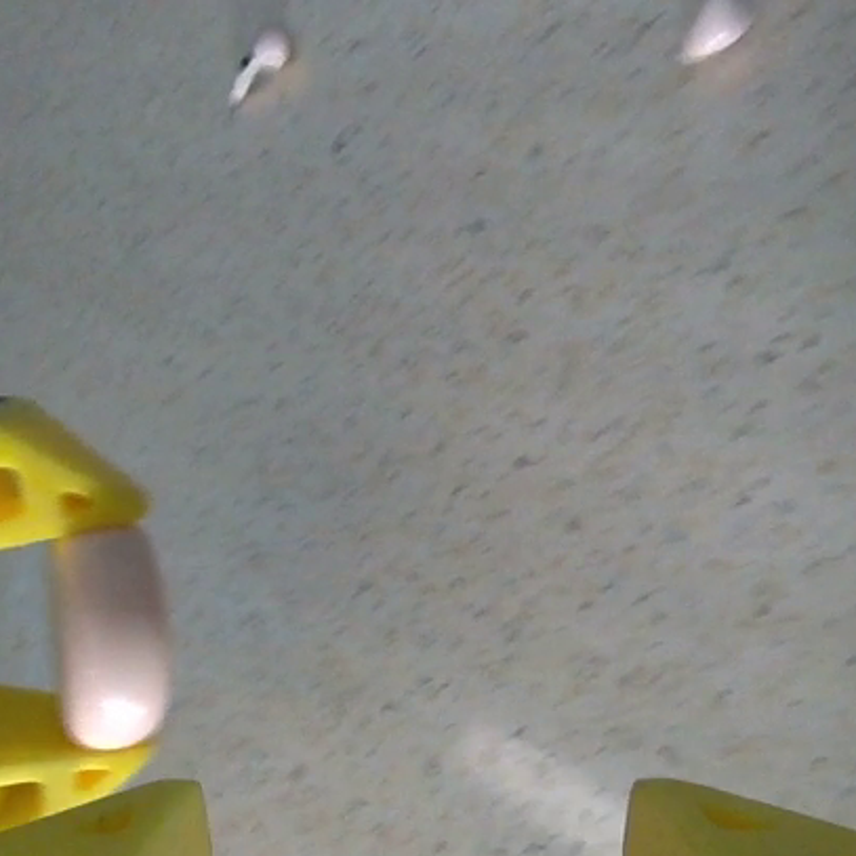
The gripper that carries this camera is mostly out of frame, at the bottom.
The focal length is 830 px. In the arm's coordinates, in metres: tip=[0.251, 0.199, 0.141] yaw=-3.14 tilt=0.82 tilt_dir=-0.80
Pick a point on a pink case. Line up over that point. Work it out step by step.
Pink case: pixel (110, 632)
Going straight down, the gripper lands at: (743, 695)
Gap right in the picture ≈ -0.079 m
Gap up in the picture ≈ 0.018 m
Picture right, in the arm's axes = (cos(yaw), sin(yaw)) = (cos(-3.14), sin(-3.14)) = (-1.000, -0.002)
Picture up, in the arm's axes = (-sin(yaw), cos(yaw)) = (0.002, -1.000)
Move = gap right × picture right + gap up × picture up = -0.079 × (-1.000, -0.002) + 0.018 × (0.002, -1.000) = (0.079, -0.018) m
New position = tip + move = (0.251, 0.199) + (0.079, -0.018) = (0.330, 0.181) m
Distance to move = √(0.079² + (-0.018)²) = 0.081 m
Lined up before the move (within 0.02 m)? 0.081 ≥ 0.02, so no
